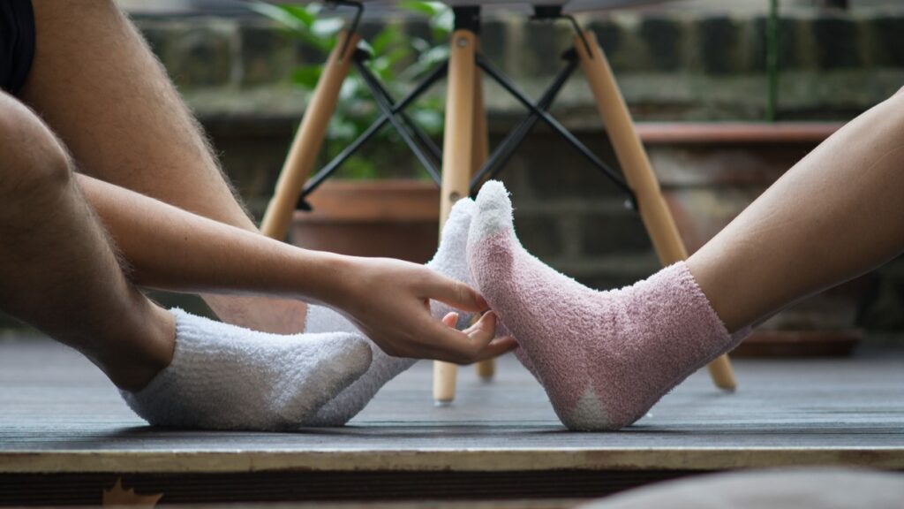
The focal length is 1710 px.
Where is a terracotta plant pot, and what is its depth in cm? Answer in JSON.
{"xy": [372, 219], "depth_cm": 283.7}
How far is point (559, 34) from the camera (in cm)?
338.1
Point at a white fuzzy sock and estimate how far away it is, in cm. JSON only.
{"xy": [248, 376], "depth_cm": 154.5}
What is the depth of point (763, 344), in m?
2.92
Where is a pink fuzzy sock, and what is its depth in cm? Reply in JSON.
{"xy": [592, 325], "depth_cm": 152.1}
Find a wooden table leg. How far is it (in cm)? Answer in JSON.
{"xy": [455, 163], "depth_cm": 201.0}
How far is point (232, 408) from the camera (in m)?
1.54
